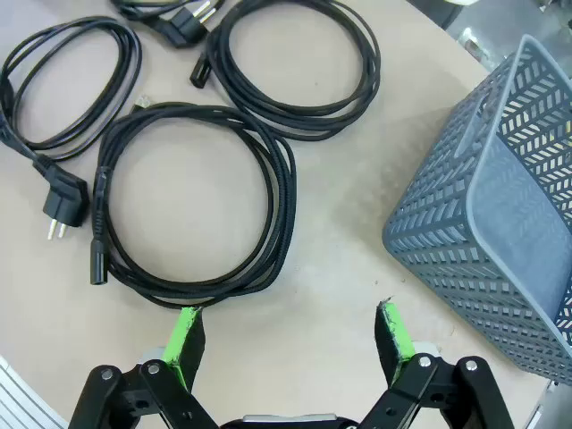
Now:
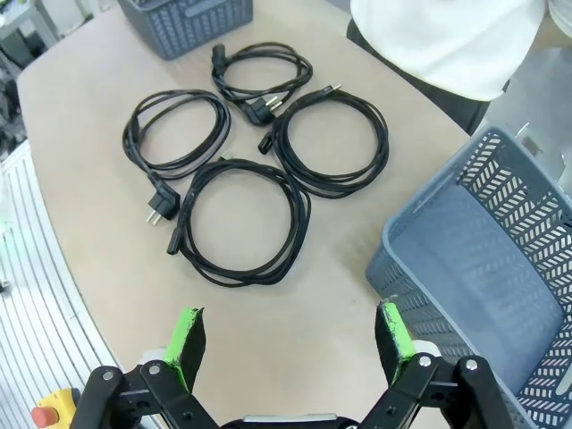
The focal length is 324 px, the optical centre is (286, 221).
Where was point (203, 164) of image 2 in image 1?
[110, 122]
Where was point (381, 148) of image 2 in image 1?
[368, 65]
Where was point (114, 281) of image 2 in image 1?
[35, 335]
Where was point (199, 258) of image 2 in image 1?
[141, 276]
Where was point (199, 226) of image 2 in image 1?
[127, 223]
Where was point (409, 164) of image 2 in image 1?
[404, 81]
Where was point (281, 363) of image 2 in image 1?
[300, 390]
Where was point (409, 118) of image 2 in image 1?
[389, 21]
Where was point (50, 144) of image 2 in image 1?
out of view
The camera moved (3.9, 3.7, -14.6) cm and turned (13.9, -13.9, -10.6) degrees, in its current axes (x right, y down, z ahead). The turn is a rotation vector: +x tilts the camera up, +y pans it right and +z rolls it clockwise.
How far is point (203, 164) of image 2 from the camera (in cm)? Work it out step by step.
Match in image 1: (110, 122)
Lens distortion: too large to triangulate
Estimated depth ≈ 43.3 cm
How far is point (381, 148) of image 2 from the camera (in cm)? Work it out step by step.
Match in image 1: (368, 65)
Lens distortion: too large to triangulate
Estimated depth ≈ 42.6 cm
